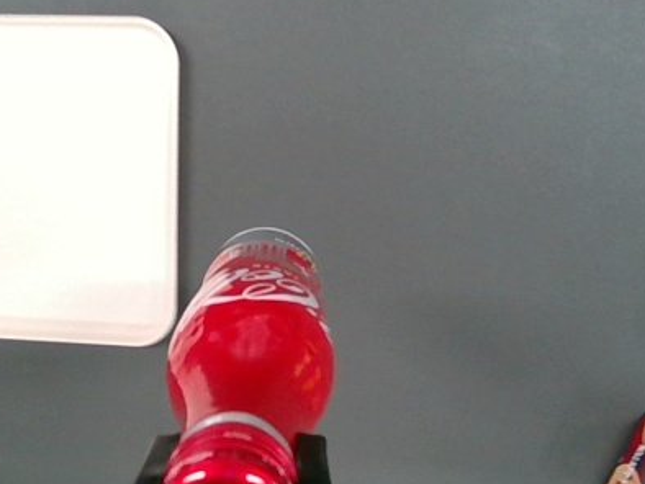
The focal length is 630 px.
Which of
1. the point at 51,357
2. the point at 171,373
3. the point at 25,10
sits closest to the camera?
the point at 171,373

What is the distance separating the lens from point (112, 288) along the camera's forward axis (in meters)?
0.523

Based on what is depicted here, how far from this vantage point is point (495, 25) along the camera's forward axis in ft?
1.656

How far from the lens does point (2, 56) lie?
1.630ft

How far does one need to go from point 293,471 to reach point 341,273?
0.396m

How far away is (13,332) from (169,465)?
0.461 metres

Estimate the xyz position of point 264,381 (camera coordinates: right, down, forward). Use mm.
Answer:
(-16, 38, 169)

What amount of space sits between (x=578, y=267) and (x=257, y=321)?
412mm

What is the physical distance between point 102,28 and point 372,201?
259mm

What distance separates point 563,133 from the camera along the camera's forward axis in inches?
20.32

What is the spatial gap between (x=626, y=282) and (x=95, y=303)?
44.0 cm

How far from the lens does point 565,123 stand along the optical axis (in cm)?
51.5

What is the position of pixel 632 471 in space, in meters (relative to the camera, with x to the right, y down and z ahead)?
(0.252, 0.188, 0.529)

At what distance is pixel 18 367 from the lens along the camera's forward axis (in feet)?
1.745

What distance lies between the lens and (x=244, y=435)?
134mm

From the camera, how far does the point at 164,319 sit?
1.721ft

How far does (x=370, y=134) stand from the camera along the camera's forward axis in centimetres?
51.3

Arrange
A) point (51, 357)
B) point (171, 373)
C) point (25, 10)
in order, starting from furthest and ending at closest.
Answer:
point (51, 357), point (25, 10), point (171, 373)

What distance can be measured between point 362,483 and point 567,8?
42.3cm

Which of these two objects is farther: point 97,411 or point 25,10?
point 97,411

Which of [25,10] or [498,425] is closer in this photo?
[25,10]

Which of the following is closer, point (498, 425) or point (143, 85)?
point (143, 85)

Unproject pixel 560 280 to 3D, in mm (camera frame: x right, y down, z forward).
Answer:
(193, 32, 531)
